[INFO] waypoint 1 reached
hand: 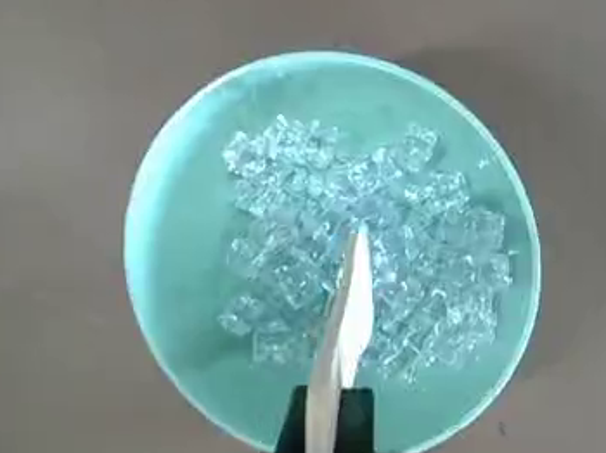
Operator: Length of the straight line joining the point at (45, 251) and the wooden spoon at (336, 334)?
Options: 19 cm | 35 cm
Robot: 35 cm
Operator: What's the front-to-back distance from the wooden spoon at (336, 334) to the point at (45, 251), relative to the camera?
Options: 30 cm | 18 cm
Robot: 30 cm
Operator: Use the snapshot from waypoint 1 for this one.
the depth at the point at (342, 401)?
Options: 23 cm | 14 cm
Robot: 14 cm
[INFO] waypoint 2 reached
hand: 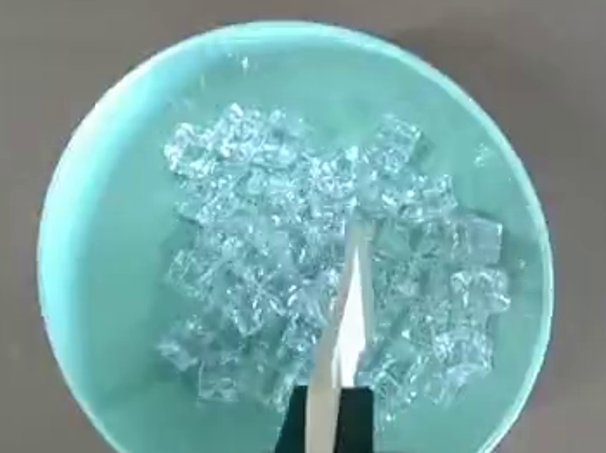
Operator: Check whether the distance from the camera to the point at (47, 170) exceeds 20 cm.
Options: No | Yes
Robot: Yes
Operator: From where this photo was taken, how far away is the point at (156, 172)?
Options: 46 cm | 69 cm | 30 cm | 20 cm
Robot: 30 cm
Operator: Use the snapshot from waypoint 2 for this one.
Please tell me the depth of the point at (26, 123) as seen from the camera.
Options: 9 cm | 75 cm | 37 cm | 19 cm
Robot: 37 cm
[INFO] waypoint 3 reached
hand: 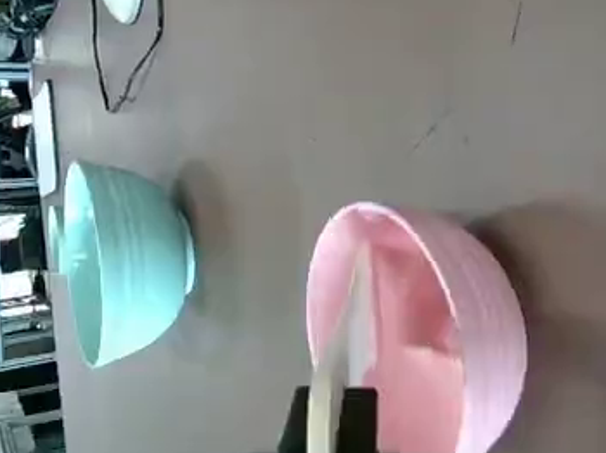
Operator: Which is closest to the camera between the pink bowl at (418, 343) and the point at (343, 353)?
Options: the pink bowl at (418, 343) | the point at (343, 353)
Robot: the point at (343, 353)
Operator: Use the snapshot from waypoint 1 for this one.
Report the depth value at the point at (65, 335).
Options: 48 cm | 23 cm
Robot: 48 cm
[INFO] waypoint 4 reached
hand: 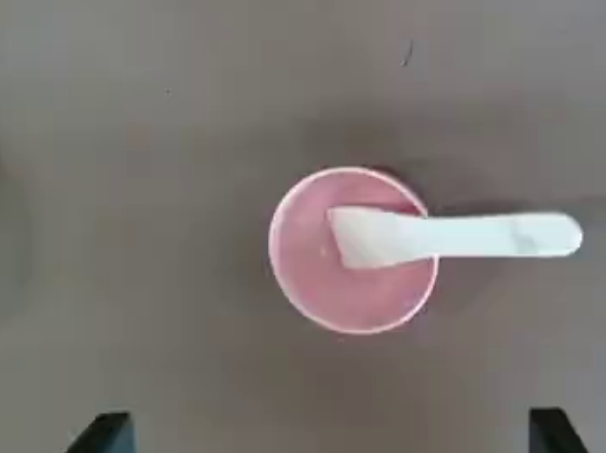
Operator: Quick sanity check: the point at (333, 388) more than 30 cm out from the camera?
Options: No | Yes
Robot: Yes
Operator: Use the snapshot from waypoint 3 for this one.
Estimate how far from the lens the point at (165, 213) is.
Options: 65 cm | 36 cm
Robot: 65 cm
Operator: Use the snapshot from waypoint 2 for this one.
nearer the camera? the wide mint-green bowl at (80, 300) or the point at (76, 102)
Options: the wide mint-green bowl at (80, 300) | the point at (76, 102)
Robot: the wide mint-green bowl at (80, 300)
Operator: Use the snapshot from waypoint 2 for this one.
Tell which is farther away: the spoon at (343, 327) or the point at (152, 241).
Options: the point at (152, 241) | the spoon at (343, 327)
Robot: the point at (152, 241)
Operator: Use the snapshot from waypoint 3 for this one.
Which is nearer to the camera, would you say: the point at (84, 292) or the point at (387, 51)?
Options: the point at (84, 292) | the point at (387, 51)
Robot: the point at (387, 51)
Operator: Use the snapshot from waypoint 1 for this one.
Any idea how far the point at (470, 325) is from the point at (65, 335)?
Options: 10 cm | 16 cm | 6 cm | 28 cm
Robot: 28 cm
